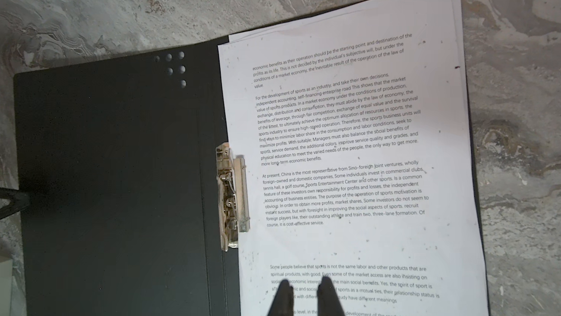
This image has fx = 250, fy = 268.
How far ahead of the fingertips, in the direction they point, is the metal clip near column 232, row 194? Give it in centimeters. Number only.
Answer: 14.7
Along the approach direction, how far must the gripper still advance to reach the files near column 367, row 202? Give it in centimeters. Number only.
Answer: 11.4
how far left-right is the metal clip near column 232, row 194 relative to the hand
Give it in centimeters. Number only. Positive means right.
Answer: -6.9
